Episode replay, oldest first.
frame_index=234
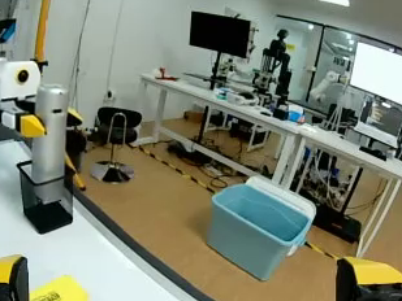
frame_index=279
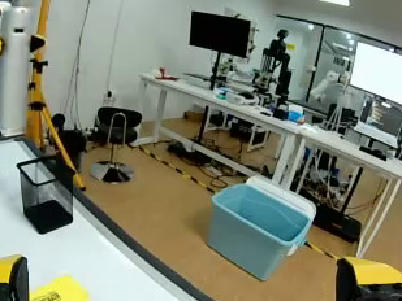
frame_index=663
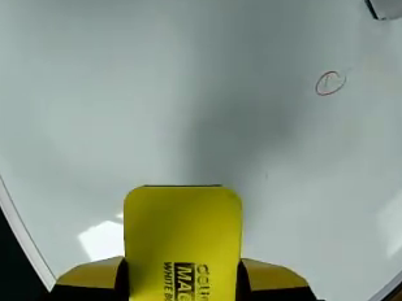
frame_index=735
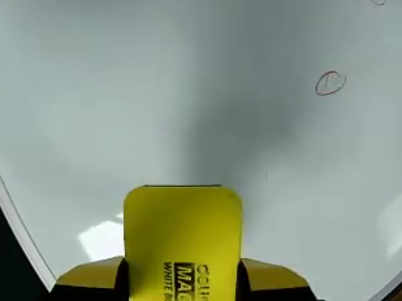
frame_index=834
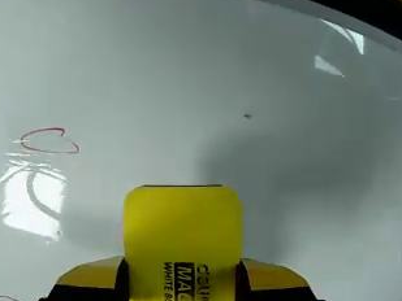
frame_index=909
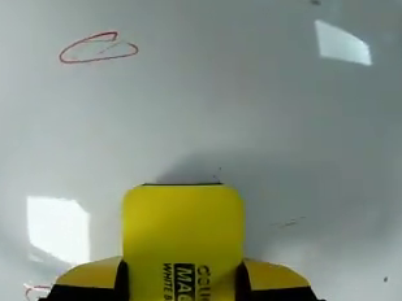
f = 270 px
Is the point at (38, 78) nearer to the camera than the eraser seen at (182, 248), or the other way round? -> the eraser seen at (182, 248)
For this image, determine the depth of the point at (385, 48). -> ~0.16 metres
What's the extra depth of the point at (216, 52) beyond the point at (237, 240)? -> ~0.05 metres
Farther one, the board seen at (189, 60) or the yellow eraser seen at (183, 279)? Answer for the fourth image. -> the board
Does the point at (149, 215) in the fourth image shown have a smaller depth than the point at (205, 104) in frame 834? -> yep
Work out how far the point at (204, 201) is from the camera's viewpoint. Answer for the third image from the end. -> ~0.10 metres
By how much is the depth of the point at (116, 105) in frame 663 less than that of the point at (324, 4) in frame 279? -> 4.09 metres
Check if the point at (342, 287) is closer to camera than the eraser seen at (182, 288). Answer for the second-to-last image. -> nope
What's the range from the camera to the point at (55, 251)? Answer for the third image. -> ~0.22 metres
